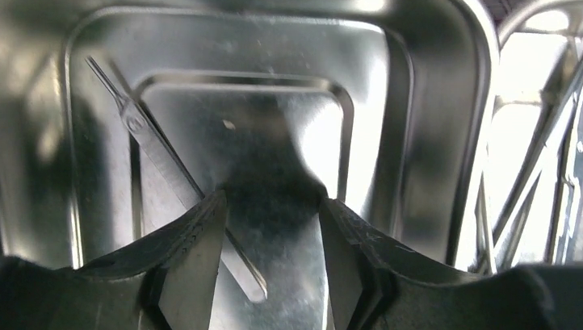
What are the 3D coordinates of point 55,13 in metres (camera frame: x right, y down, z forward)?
(-0.084, -0.054, 0.119)

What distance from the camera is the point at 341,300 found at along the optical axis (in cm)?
10.5

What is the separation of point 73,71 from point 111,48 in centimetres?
1.8

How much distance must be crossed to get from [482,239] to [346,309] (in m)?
0.110

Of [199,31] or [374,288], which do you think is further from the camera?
[199,31]

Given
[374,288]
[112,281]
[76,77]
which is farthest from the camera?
[76,77]

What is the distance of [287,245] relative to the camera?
16.2 cm

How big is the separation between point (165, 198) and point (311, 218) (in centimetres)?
6.6

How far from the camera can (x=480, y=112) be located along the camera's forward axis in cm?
11.0

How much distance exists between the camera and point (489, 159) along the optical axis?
6.51 inches

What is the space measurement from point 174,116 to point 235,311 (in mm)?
97

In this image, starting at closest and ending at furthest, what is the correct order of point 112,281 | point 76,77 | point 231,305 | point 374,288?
point 112,281
point 374,288
point 76,77
point 231,305

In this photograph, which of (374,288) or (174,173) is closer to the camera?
(374,288)

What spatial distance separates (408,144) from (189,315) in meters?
0.114

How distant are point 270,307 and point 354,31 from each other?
13.1 cm

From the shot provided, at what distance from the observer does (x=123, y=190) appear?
14.9cm

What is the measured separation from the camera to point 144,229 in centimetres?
15.4

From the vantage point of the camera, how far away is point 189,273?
0.085m

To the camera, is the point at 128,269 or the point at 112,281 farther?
the point at 128,269

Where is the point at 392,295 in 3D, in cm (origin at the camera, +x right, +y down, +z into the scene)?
(1.7, 2.2, 5.9)

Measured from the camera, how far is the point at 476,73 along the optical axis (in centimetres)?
10.9

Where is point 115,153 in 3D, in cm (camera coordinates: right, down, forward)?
(-7.5, -0.5, 14.5)

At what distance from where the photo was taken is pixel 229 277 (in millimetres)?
162
